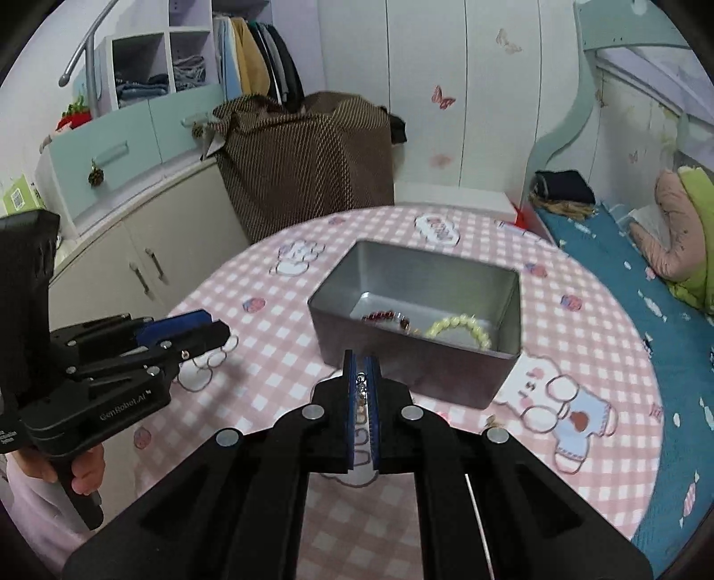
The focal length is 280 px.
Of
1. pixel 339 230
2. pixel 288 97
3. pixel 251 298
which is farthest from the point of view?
pixel 288 97

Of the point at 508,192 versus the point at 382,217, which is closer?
the point at 382,217

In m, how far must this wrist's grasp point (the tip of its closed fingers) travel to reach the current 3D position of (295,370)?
0.112

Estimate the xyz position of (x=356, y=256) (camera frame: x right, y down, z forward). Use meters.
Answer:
(0.000, -0.030, 0.245)

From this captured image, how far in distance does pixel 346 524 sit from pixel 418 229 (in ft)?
1.203

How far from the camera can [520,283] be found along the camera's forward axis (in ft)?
0.596

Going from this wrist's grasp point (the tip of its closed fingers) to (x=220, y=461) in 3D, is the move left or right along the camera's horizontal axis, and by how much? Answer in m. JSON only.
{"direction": "left", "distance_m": 0.036}

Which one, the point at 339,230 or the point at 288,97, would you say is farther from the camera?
the point at 288,97

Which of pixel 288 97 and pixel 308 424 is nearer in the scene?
pixel 308 424

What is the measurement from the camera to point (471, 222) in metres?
0.397

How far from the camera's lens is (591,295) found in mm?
253

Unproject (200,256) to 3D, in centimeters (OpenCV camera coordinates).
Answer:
(-53.1, -11.6, 82.6)

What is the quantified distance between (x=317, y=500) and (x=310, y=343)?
139 millimetres

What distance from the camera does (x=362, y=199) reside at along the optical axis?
34.28 inches

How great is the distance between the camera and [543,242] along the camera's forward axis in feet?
1.127

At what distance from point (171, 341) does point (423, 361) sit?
15.3cm

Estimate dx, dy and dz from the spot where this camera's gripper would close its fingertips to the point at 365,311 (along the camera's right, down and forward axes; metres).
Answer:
(0.007, -0.016, 0.140)

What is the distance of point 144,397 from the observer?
8.6 cm

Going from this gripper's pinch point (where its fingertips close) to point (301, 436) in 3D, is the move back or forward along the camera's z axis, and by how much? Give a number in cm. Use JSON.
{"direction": "back", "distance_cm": 6.2}

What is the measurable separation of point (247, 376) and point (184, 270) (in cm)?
72.3

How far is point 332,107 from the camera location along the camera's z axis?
1000 millimetres

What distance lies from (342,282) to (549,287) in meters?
0.245

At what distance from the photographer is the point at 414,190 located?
134.2 centimetres

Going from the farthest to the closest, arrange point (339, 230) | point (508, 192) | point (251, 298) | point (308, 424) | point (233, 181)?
point (508, 192), point (233, 181), point (339, 230), point (251, 298), point (308, 424)

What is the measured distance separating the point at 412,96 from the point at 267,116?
0.785 metres

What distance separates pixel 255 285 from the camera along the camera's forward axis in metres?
0.316

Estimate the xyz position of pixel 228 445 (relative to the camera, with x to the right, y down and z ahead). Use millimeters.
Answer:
(-35, 42, 60)
